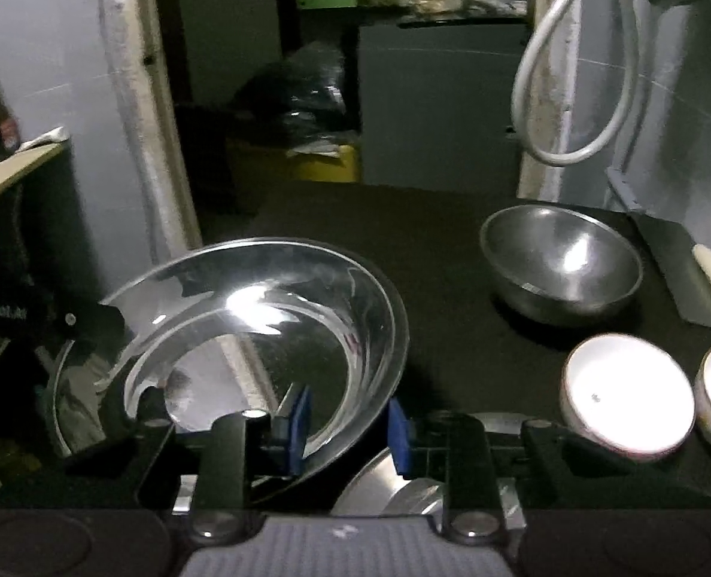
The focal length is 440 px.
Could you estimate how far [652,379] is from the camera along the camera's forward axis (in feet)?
0.718

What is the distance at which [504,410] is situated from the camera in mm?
251

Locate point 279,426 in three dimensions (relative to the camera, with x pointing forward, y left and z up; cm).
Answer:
(9.6, 1.7, -3.1)

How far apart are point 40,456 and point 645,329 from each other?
133.1cm

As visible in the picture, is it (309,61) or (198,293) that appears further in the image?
(309,61)

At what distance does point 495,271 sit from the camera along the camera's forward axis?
284mm

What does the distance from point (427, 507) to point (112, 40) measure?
0.870 metres

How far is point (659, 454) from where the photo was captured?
177 mm

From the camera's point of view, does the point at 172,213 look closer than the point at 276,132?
Yes

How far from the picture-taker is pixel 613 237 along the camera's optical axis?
0.305 m

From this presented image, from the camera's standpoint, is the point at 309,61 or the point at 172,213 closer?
the point at 172,213

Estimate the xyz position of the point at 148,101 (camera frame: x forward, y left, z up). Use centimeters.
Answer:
(72.9, 39.6, 35.9)

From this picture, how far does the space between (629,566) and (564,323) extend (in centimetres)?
25.2

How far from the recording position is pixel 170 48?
2.419 feet

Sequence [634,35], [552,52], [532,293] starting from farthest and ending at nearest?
1. [552,52]
2. [634,35]
3. [532,293]

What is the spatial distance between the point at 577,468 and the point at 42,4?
104.0 cm

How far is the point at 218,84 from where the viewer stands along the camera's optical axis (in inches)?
61.00

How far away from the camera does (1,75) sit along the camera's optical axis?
0.681 m

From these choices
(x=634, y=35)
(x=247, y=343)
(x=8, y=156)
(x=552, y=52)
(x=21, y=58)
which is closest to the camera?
(x=247, y=343)

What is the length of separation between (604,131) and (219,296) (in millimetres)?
575

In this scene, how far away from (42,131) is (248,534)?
3.496 ft

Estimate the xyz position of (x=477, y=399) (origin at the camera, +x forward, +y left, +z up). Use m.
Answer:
(0.259, -0.075, -0.068)

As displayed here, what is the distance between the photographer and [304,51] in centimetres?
157.4
